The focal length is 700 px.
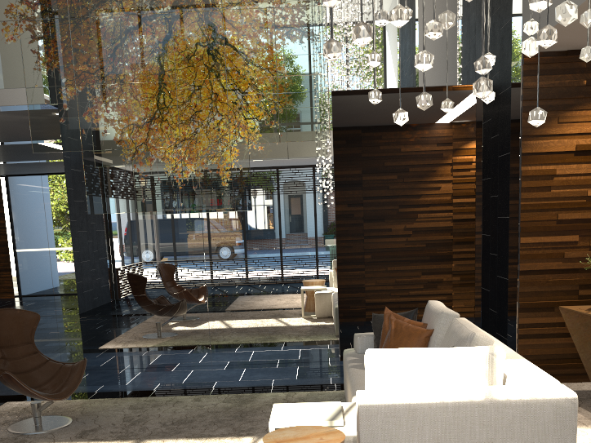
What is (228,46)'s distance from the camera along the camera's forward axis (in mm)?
6626

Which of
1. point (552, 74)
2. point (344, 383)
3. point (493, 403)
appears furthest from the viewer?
point (552, 74)

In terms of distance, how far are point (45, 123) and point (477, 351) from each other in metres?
4.77

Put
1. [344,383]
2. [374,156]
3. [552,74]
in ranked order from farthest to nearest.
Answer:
[374,156] → [552,74] → [344,383]

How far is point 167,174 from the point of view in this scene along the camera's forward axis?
21.8 feet

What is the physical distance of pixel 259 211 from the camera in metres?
7.54

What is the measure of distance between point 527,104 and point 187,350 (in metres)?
4.16

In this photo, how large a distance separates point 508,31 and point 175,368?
4607mm

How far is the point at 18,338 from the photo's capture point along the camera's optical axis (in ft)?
18.6

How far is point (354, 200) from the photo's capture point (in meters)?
10.4

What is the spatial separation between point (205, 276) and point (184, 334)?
2.21 ft

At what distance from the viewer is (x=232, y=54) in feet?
21.7

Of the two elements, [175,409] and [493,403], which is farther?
[175,409]

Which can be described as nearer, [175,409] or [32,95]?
[175,409]

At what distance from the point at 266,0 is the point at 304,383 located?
3.43 metres

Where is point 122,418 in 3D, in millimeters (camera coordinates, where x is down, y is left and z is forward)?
(1580, 1411, 5539)

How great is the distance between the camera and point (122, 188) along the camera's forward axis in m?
6.66

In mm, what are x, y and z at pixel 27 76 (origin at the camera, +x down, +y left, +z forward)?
(-1264, 2396, 6683)

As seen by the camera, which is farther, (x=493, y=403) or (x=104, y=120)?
(x=104, y=120)

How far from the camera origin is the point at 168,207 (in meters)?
6.65

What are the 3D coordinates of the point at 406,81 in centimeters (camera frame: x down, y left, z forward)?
(-138, -112, 749)

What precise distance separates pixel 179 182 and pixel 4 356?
220 centimetres

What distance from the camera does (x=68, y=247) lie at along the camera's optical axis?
16.8 metres
